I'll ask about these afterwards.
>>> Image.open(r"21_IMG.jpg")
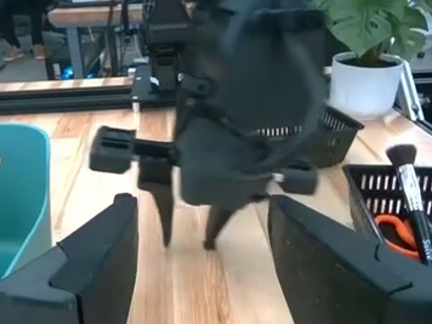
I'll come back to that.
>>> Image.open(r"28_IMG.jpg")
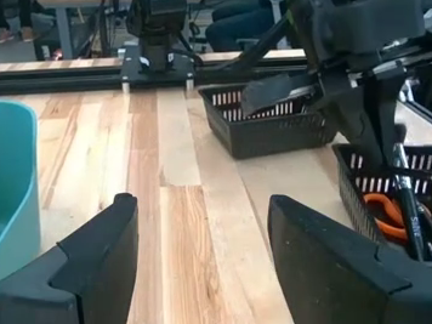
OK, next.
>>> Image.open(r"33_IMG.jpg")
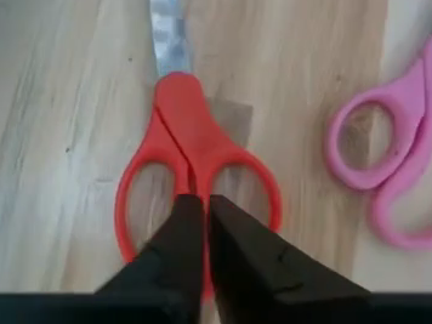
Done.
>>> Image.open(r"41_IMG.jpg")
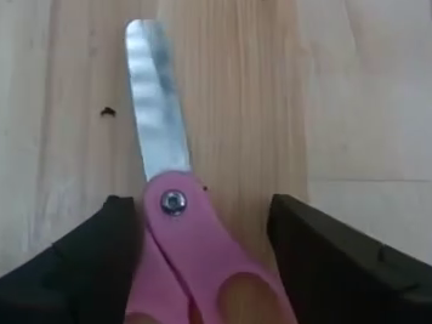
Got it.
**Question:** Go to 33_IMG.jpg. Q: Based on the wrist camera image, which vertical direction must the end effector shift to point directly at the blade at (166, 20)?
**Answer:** up

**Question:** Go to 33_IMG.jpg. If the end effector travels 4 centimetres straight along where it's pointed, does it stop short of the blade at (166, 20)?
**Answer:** yes

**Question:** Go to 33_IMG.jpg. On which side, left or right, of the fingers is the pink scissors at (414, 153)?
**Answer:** right

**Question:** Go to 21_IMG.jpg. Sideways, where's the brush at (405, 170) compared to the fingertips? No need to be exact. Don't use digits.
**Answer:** right twenty centimetres

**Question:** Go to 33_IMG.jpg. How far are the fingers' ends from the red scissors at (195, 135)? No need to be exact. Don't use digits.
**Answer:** three centimetres

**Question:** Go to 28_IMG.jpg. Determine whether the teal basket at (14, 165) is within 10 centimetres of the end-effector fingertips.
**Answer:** no

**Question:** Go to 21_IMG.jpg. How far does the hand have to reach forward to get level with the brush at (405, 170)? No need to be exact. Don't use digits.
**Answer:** twenty-two centimetres

